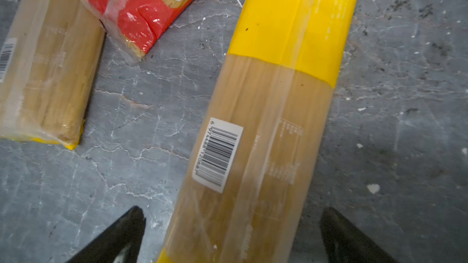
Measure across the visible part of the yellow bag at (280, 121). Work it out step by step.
Physical span ≈ 7.8 cm
Edge pixels: (212, 95), (321, 137)
Span in the image = √((321 − 212)² + (137 − 95)²) = 117 px
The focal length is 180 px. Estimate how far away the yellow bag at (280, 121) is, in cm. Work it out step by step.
Depth = focal length × physical span / span in the image = 180 × 7.8 / 117 = 12.0 cm
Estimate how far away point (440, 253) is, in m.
0.113
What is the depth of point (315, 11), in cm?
13.0
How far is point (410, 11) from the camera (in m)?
0.148
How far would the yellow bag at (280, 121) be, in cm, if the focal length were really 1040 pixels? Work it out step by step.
Depth = focal length × physical span / span in the image = 1040 × 7.8 / 117 = 69.3 cm
